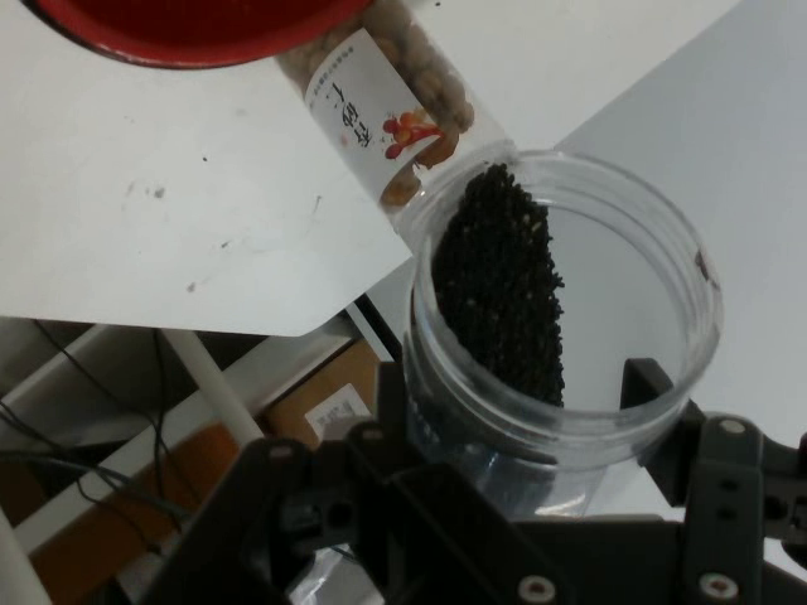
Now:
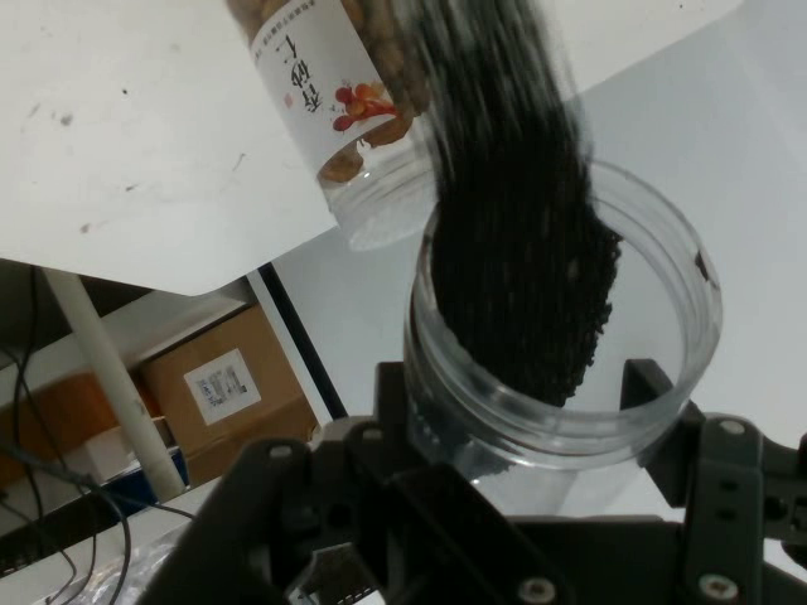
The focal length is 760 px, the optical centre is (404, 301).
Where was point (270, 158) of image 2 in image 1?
[345, 195]
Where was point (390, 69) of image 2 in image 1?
[429, 95]
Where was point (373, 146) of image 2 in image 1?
[429, 167]
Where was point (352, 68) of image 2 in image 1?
[394, 101]
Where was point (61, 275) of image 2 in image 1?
[179, 334]
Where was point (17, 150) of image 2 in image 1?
[121, 226]
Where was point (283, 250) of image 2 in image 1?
[372, 281]
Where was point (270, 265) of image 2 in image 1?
[365, 297]
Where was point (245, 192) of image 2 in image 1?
[327, 231]
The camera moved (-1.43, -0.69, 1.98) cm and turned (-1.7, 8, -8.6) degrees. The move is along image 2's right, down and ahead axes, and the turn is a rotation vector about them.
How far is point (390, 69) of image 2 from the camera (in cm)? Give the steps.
Match in image 1: (429, 95)
Lens distortion: small
Without the rotation = (429, 95) rotated by (1.7, -8, 8.6) degrees = (355, 68)
Disparity in x = 355 - 390 = -35 px
Pixels from centre = 355 - 404 = -49 px
Depth = (focal length · move right - pixels from centre · move ahead) / disparity = (760 · (-1.43) - (-49) · 1.98) / (-35) = (-1086.8 - (-97.02)) / (-35) = -989.78 / (-35) = 28.3 cm
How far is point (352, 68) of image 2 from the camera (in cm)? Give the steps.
Match in image 1: (394, 101)
Lens distortion: small
Without the rotation = (394, 101) rotated by (1.7, -8, 8.6) degrees = (319, 68)
Disparity in x = 319 - 352 = -33 px
Pixels from centre = 319 - 404 = -85 px
Depth = (focal length · move right - pixels from centre · move ahead) / disparity = (760 · (-1.43) - (-85) · 1.98) / (-33) = (-1086.8 - (-168.3)) / (-33) = -918.5 / (-33) = 27.8 cm
